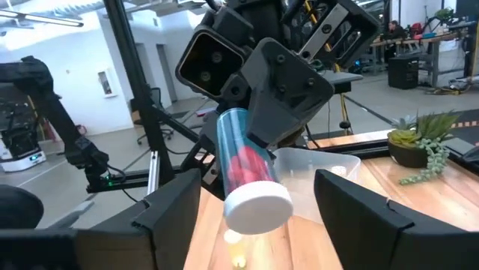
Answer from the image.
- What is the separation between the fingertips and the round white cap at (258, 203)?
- 14 millimetres
